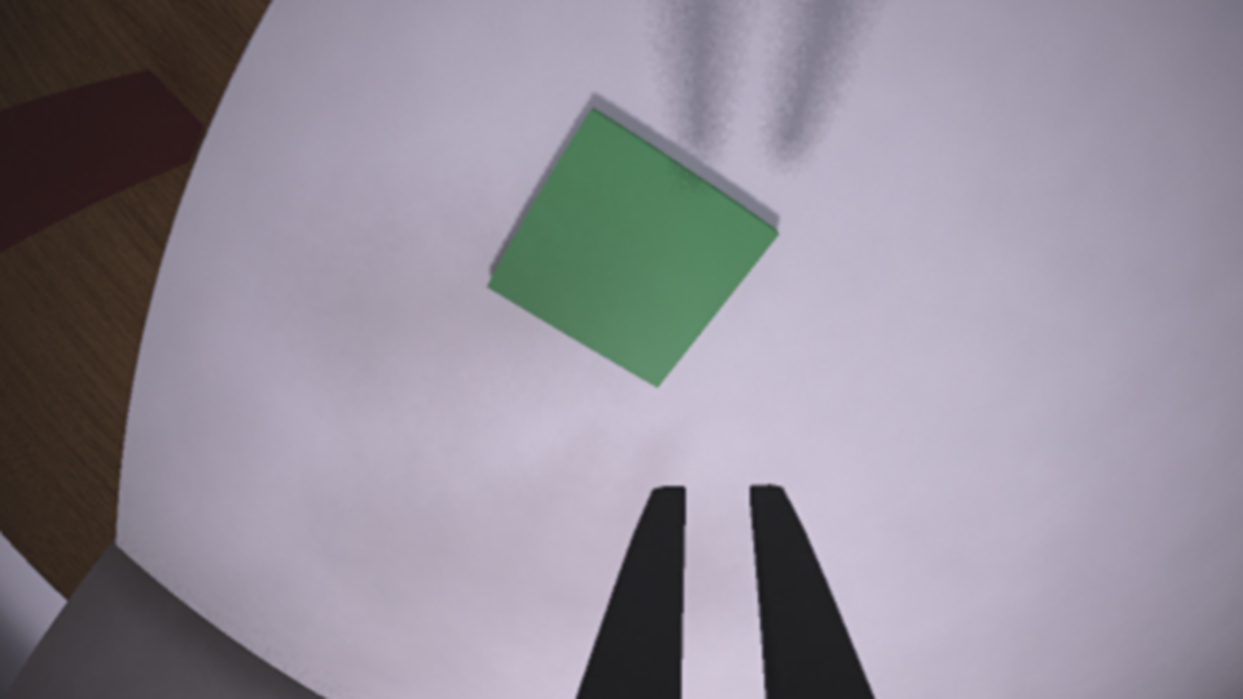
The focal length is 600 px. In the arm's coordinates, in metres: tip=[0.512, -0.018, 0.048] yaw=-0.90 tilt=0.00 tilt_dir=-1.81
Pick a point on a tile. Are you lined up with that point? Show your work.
Tile: at (628, 250)
Going straight down, the gripper lands at: (711, 349)
Offset right in the image ≈ -0.019 m
Offset up in the image ≈ 0.028 m
Image right, in the arm's axes = (cos(yaw), sin(yaw)) = (cos(-0.90), sin(-0.90)) = (0.622, -0.783)
Image up, in the arm's axes = (-sin(yaw), cos(yaw)) = (0.783, 0.622)
Move = offset right · image right + offset up · image up = -0.019 · (0.622, -0.783) + 0.028 · (0.783, 0.622) = (0.010, 0.032) m
Goal = tip + move = (0.512, -0.018) + (0.010, 0.032) = (0.522, 0.014) m
Length of the move = √(0.010² + 0.032²) = 0.034 m
Lined up (within 0.02 m)? 0.034 ≥ 0.02, so no
